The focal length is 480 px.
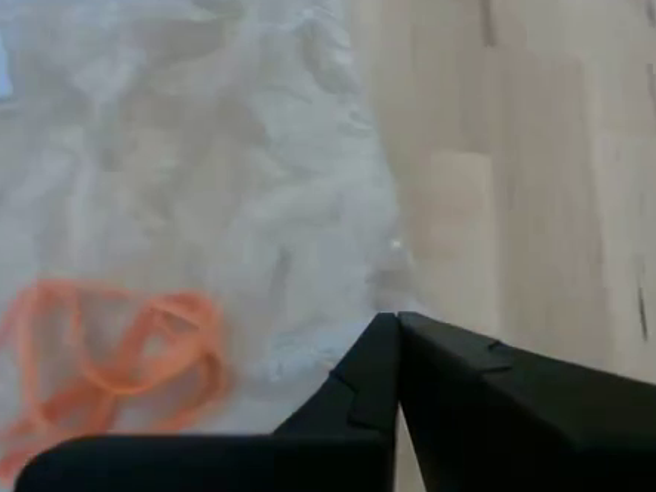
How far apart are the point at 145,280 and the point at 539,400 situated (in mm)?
117

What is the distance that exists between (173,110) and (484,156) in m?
0.107

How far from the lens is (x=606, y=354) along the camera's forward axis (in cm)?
16.0

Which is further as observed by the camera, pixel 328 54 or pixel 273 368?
pixel 328 54

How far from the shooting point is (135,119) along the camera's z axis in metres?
0.151

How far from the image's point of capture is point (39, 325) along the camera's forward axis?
0.435 ft

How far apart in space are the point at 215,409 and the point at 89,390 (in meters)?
0.033

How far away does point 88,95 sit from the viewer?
0.493ft

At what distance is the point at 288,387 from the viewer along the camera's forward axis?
0.455 feet

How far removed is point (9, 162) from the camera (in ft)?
0.464

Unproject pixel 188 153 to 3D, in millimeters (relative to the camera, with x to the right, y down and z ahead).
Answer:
(-43, -29, 152)

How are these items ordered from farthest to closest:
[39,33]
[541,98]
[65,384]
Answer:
[541,98], [39,33], [65,384]

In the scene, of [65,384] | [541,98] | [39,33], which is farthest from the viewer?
[541,98]

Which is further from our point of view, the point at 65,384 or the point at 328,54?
the point at 328,54

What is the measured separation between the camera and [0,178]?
0.460ft

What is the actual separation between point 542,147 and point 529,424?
0.493 ft

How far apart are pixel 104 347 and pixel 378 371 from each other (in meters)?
0.092

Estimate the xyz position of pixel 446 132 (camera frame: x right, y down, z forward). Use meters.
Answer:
(0.042, -0.040, 0.170)

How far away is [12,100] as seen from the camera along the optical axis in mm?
146

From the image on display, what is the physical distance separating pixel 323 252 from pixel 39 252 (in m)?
0.081

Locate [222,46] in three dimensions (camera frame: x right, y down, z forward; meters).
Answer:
(-0.035, -0.067, 0.162)

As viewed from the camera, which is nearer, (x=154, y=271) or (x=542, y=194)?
(x=154, y=271)

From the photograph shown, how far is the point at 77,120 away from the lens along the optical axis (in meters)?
0.148
